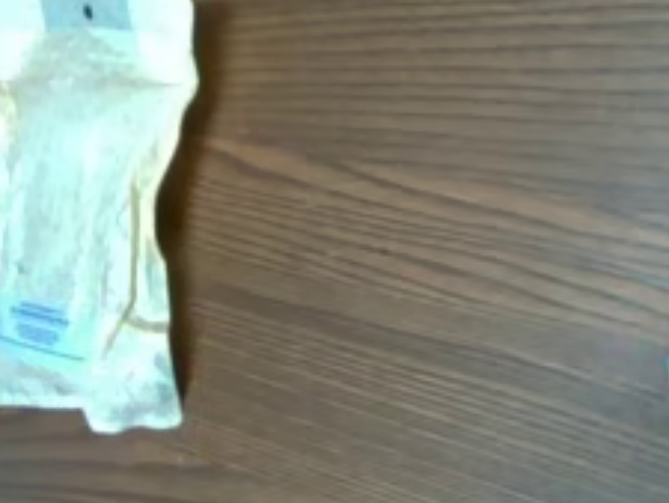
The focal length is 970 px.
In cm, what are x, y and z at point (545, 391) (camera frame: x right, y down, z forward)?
(9.3, 6.1, 41.9)

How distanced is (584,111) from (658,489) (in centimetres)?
16.2

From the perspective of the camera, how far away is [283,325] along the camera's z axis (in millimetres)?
482

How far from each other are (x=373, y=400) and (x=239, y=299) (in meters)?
0.088

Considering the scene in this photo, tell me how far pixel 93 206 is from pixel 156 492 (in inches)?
6.08

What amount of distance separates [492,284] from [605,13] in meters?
0.127

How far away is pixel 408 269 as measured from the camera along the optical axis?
0.449 metres

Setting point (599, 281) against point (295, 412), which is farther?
point (295, 412)

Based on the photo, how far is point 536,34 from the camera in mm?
419

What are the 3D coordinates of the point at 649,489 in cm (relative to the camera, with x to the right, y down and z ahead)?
(13.3, 9.9, 39.8)

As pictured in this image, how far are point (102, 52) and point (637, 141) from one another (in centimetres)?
27.7

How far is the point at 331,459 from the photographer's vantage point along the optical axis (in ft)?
1.541

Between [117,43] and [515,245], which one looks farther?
[117,43]

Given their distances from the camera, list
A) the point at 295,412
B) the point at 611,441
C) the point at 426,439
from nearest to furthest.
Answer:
the point at 611,441, the point at 426,439, the point at 295,412

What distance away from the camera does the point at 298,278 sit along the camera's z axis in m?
0.478

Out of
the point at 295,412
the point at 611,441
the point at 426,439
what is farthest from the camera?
the point at 295,412

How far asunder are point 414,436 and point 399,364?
3.4 cm

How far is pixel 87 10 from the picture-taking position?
0.512 meters

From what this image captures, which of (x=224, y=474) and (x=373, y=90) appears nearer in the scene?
(x=373, y=90)

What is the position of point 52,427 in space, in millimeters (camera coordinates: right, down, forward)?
(-157, 98, 554)

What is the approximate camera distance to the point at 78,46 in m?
0.516

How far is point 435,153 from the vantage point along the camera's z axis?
442mm

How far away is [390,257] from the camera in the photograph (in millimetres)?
454
